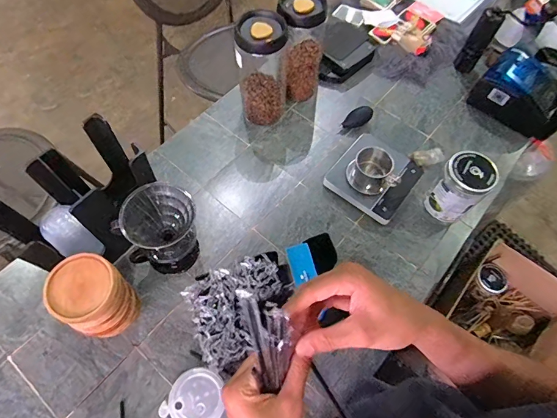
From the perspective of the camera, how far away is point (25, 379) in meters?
0.619

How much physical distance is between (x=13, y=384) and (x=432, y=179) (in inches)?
34.53

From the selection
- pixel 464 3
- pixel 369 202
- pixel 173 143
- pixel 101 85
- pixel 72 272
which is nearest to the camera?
pixel 72 272

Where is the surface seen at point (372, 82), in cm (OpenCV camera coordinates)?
(23.9, -32.3, 94.2)

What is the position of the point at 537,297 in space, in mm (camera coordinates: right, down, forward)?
(816, 278, 1163)

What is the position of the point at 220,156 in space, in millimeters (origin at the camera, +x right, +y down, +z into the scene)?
(-129, -117, 829)

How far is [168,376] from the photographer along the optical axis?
62.6 centimetres

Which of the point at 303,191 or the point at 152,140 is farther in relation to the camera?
the point at 152,140

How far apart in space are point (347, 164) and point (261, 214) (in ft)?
0.684

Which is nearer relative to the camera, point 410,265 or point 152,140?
point 410,265

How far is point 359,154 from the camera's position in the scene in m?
0.738

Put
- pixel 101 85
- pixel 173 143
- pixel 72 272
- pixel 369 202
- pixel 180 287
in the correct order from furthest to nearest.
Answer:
1. pixel 101 85
2. pixel 173 143
3. pixel 369 202
4. pixel 180 287
5. pixel 72 272

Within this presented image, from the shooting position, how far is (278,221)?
76.2 cm

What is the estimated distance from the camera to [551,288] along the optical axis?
3.605ft

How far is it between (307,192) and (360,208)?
0.116 meters

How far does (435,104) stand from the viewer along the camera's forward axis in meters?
0.928

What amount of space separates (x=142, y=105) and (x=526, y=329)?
2042mm

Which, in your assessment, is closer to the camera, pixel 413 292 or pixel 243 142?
pixel 413 292

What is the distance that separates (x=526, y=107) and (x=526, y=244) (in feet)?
4.351

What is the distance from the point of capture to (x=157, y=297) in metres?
0.679

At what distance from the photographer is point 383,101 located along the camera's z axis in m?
0.930

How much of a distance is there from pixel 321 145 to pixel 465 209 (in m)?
0.331

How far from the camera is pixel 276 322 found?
0.332 metres
